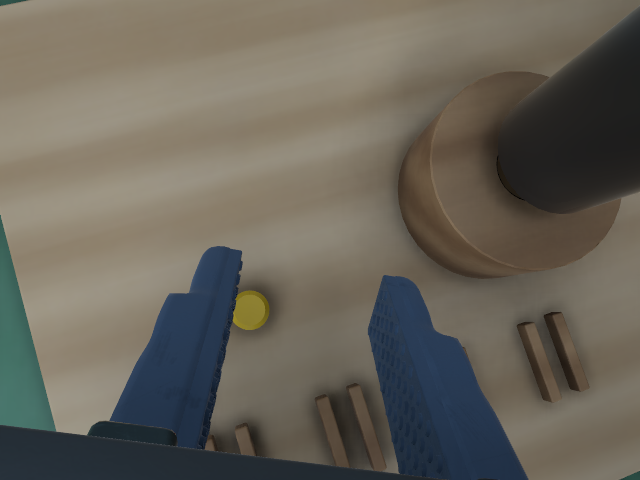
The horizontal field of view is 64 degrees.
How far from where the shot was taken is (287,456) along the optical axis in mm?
240

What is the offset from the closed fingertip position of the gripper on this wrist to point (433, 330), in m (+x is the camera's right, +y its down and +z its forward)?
(0.031, 0.007, -0.027)

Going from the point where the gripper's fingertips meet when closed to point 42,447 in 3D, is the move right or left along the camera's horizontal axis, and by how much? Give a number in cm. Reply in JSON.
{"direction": "left", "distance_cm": 2.7}

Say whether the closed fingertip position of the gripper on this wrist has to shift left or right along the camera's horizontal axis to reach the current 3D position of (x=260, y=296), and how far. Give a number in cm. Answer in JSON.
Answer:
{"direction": "left", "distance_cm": 2.4}

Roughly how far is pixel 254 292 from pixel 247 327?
16 mm

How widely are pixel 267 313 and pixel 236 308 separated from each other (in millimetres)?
14

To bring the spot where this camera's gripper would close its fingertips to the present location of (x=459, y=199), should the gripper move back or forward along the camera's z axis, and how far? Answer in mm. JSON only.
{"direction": "forward", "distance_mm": 65}

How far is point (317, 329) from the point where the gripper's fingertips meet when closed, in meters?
0.103

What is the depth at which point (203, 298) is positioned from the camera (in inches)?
4.56

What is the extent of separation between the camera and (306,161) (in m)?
0.263

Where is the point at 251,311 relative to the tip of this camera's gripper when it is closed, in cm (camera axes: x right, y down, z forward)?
(-2.8, 1.7, 8.2)

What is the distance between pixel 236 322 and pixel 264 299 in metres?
0.016

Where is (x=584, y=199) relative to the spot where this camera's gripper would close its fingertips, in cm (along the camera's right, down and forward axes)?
(9.6, -2.9, 2.6)

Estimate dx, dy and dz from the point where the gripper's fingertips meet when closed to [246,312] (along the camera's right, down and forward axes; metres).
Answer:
(-0.030, 0.018, 0.082)

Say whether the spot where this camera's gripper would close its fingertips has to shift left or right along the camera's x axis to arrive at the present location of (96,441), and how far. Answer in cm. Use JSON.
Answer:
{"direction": "left", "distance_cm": 2.2}

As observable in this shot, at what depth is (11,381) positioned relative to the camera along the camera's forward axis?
24.6cm

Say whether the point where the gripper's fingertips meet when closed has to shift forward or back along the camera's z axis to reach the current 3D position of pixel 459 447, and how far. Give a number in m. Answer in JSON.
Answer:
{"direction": "back", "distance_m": 0.062}

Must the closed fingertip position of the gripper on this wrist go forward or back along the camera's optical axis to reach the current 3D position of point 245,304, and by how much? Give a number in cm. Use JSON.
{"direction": "forward", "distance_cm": 8.2}

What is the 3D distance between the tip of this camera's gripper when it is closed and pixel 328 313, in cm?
10.3

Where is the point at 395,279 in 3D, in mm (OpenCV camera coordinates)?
(22, 11, 148)
